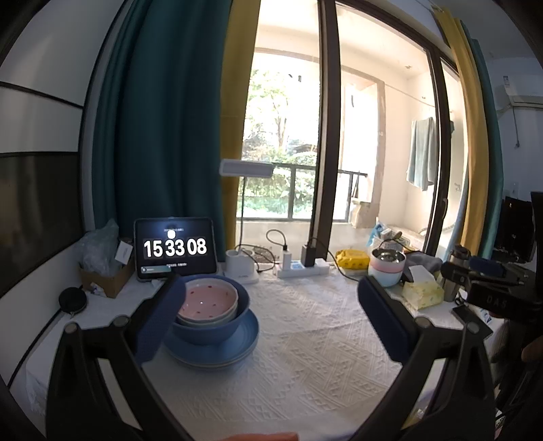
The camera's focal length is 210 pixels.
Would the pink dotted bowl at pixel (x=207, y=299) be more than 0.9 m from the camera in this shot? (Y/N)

N.

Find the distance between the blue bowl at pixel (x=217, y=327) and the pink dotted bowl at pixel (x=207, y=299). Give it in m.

approx 0.117 m

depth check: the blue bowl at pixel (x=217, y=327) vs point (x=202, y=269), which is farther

Point (x=202, y=269) is the farther one.

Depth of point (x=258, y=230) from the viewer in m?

The depth is 2.258 m.

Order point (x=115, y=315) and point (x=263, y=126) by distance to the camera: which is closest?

Closer: point (x=115, y=315)

